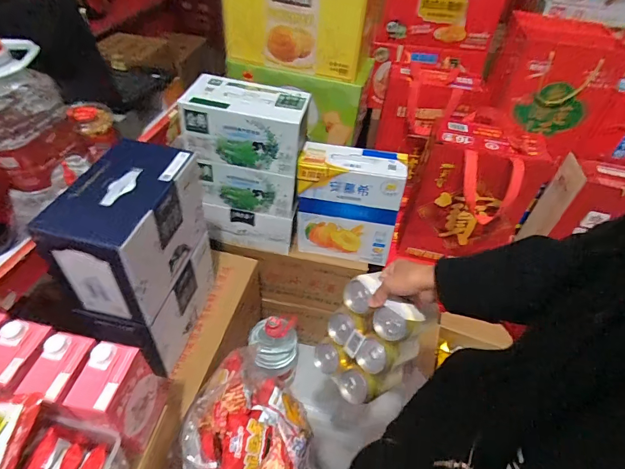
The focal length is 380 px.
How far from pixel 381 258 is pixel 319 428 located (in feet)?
2.070

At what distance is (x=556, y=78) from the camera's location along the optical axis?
1098 millimetres

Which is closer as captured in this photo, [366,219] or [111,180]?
[111,180]

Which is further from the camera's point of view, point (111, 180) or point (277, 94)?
point (277, 94)

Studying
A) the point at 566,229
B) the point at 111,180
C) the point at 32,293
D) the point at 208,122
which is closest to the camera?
the point at 111,180

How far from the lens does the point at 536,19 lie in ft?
3.913

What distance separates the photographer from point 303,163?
95.0 cm

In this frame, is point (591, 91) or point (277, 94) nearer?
point (277, 94)

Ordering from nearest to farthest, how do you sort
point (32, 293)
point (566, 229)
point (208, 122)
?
point (208, 122) < point (32, 293) < point (566, 229)

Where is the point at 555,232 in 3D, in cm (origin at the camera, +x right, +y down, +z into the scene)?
(73.3, -0.5, 115.0)

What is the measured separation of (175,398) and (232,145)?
595 mm

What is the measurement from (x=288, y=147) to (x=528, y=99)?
0.781m

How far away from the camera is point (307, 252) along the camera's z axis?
115.4cm

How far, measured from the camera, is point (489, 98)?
3.808 ft

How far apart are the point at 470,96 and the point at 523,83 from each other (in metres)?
0.155

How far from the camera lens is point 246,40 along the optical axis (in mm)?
1141

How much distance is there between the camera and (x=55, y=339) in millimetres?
548

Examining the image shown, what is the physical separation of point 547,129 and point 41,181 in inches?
53.12

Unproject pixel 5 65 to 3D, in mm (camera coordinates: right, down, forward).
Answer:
(-494, -272, 610)

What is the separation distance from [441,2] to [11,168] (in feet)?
4.392

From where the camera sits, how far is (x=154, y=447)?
690 millimetres

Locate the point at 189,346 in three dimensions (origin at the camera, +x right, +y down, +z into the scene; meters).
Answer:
(-0.298, 0.273, 0.927)

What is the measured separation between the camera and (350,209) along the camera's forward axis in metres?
1.021
